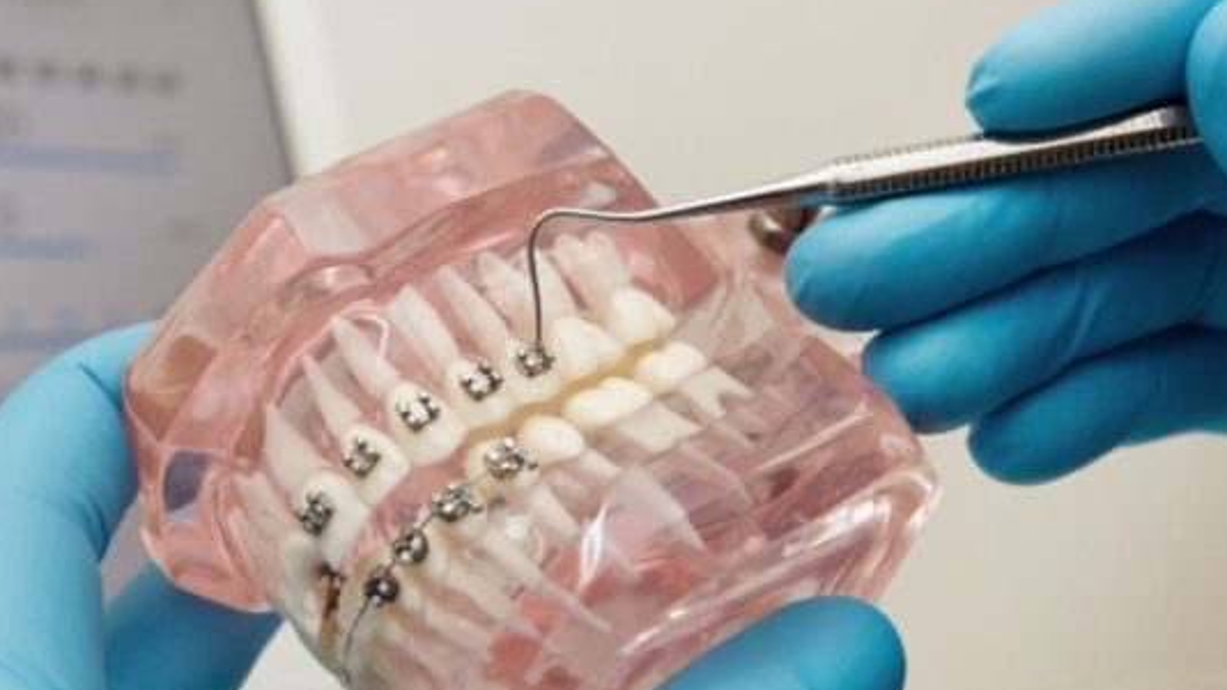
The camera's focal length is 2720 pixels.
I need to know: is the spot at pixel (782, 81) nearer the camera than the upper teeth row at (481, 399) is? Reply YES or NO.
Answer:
NO
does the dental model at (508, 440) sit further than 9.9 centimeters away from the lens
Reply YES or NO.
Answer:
YES
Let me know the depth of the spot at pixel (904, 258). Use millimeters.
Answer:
259 millimeters
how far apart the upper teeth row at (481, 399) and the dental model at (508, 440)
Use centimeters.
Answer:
0.4 centimeters
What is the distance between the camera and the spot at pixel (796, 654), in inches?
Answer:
9.1 inches
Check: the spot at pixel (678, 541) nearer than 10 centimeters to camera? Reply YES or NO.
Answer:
NO
